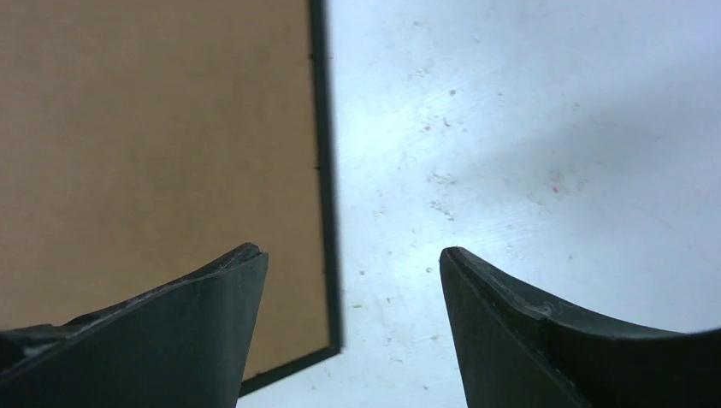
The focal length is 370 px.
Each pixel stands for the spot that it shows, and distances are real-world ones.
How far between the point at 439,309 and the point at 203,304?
13.98 inches

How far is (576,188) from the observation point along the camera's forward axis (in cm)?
33.5

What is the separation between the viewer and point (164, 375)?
74mm

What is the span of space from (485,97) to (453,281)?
10.39 inches

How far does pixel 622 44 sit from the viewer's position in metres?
0.299

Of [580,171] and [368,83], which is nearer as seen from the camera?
[580,171]

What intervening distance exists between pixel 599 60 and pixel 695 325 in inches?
9.75

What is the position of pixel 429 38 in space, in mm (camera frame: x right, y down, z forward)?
(66, -156, 350)

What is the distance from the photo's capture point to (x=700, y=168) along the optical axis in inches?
11.79

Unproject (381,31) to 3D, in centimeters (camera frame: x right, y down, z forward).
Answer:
(2.0, -17.0, 36.4)

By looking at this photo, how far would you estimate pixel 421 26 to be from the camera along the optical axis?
1.148ft

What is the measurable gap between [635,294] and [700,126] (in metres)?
0.153

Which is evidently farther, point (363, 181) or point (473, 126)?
point (363, 181)

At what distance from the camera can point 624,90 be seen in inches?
12.03

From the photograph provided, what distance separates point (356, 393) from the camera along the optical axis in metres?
0.479

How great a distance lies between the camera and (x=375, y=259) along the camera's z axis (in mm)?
426

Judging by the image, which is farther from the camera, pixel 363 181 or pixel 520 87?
pixel 363 181
